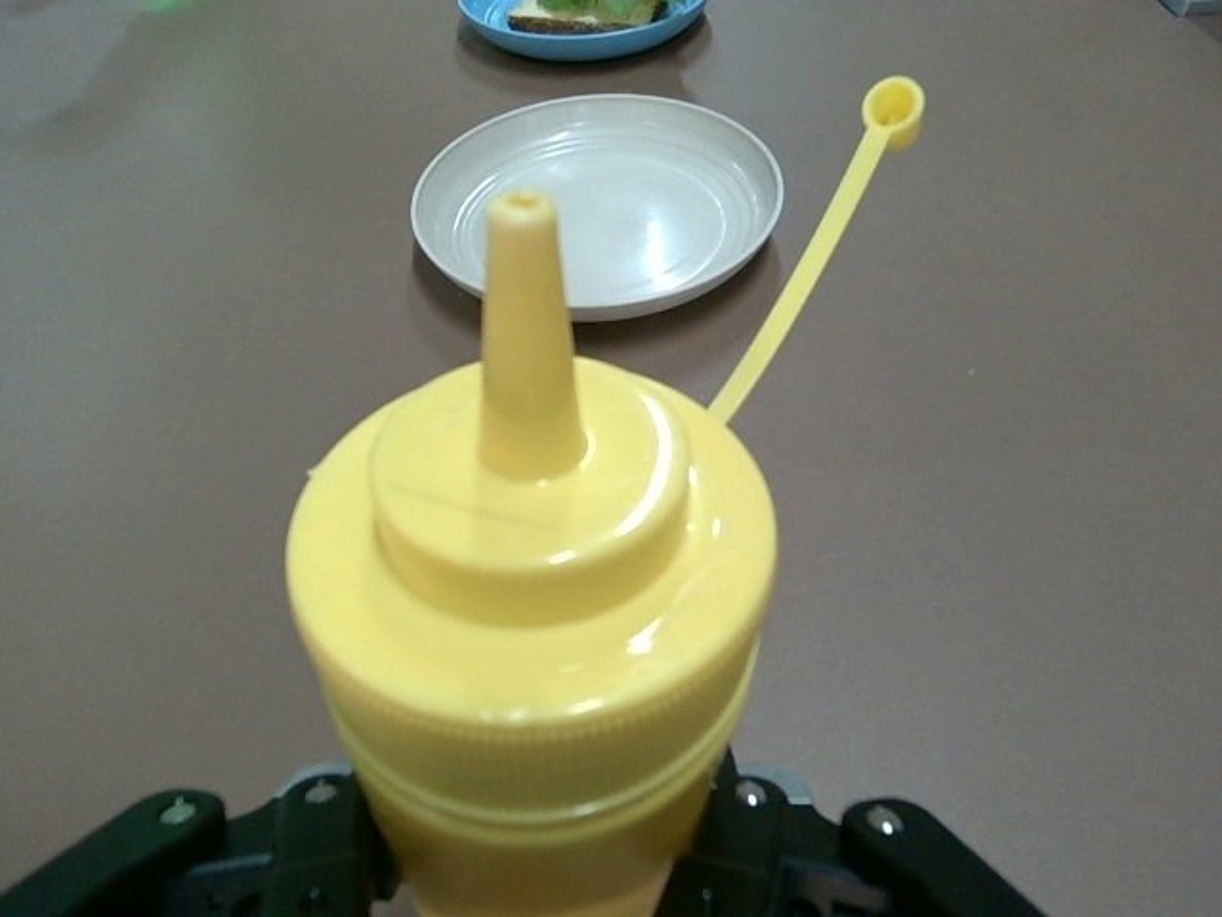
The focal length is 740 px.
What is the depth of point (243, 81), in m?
0.547
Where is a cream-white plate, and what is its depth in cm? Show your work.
Location: (596, 201)
Edges: (411, 208), (781, 208)
Span in pixels = 781 - 411 = 370 px
Physical span ~ 19.6 cm
Depth = focal length * physical span / span in pixels = 740 * 19.6 / 370 = 39.2 cm
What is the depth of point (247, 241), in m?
0.423
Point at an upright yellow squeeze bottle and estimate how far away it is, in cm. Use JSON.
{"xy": [537, 574], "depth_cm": 7.3}
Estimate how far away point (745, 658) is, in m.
0.084
